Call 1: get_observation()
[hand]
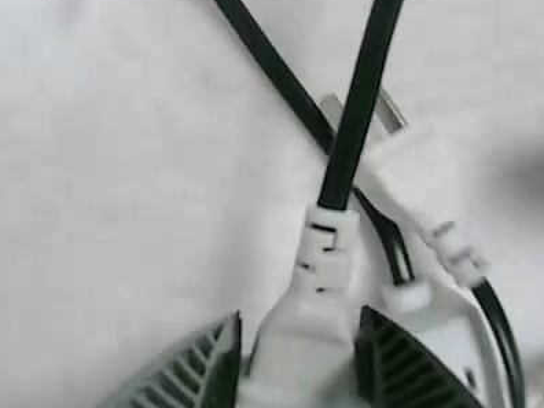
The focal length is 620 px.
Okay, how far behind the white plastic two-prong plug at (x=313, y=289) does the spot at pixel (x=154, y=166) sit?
2.6 cm
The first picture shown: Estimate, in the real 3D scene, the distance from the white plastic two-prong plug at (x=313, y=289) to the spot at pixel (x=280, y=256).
3.6 cm
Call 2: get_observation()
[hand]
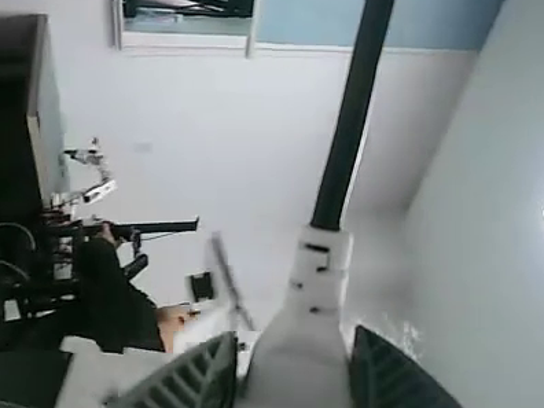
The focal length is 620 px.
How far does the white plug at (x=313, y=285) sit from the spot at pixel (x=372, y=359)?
1.9 cm
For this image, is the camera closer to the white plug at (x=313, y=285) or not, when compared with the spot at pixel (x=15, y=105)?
Yep
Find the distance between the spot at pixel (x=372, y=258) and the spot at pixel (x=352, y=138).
263.0 cm
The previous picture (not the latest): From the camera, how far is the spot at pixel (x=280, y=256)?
15.8 cm
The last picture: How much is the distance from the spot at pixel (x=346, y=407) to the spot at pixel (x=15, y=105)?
139.6 cm
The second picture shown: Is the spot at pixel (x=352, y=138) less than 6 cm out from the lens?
Nope
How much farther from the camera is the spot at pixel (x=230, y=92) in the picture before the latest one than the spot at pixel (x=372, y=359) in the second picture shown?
3.0 cm
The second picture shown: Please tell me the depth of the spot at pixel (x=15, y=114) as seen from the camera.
136.7 cm
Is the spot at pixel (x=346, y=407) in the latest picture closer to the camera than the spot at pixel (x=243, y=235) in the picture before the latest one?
Yep
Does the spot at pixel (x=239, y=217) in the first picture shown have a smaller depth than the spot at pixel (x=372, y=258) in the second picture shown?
Yep
